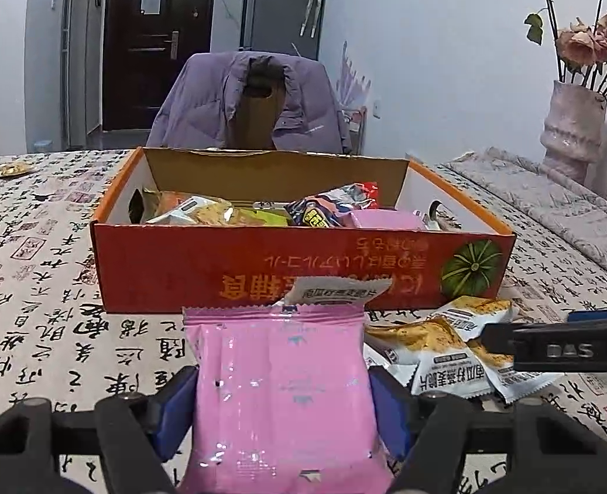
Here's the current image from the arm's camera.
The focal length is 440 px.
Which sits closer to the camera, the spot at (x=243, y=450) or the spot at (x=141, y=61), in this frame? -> the spot at (x=243, y=450)
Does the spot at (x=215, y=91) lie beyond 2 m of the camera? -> no
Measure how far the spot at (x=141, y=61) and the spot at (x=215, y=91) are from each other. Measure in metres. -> 3.63 m
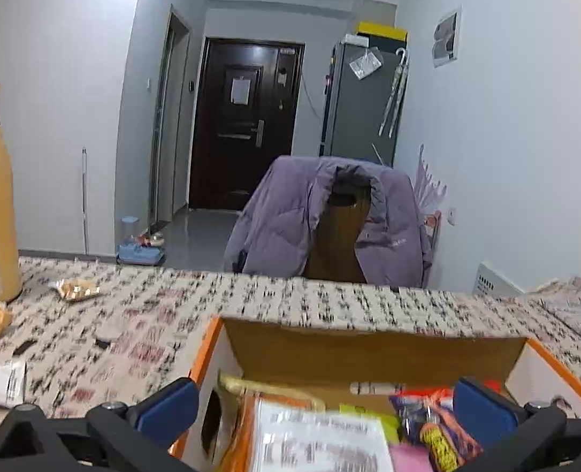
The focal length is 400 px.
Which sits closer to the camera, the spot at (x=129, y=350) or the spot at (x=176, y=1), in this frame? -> the spot at (x=129, y=350)
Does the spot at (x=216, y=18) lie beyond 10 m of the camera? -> no
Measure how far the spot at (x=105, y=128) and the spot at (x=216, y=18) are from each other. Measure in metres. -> 2.56 m
